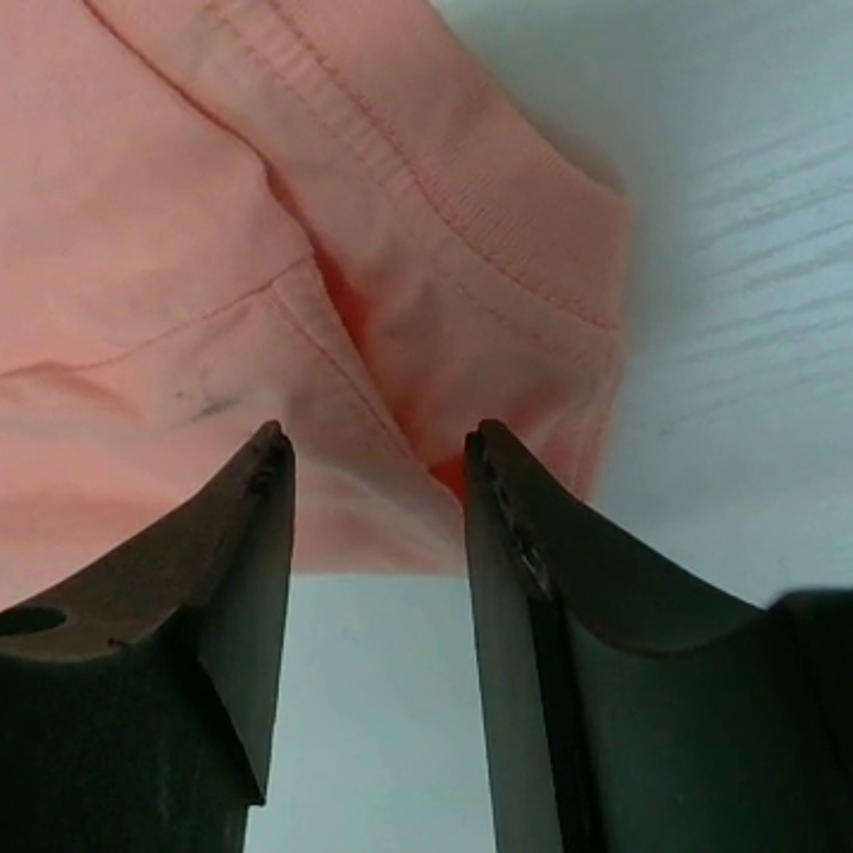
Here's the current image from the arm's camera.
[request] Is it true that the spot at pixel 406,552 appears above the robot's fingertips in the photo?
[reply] No.
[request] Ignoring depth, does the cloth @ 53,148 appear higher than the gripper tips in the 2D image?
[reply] Yes.
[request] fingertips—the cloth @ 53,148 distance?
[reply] 0.072 metres in a straight line.
